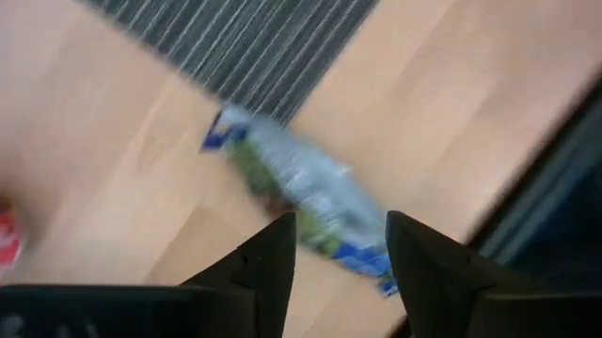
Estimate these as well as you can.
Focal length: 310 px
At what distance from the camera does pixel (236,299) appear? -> Approximately 1.8 in.
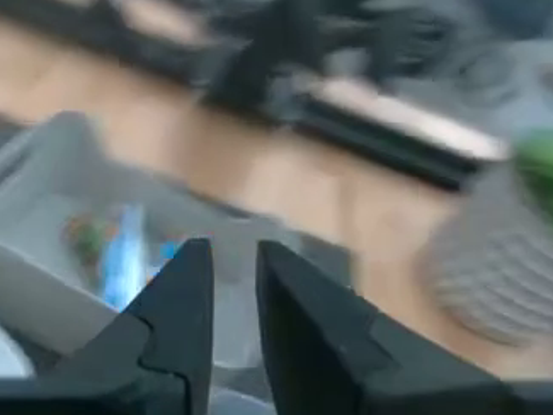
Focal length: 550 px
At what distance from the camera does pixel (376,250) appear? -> Approximately 21.8 in.
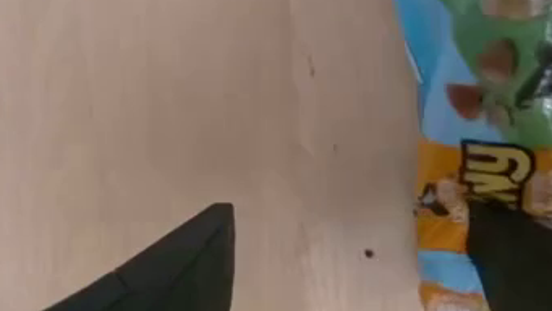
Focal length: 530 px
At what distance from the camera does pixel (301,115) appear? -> Approximately 4.2 in.
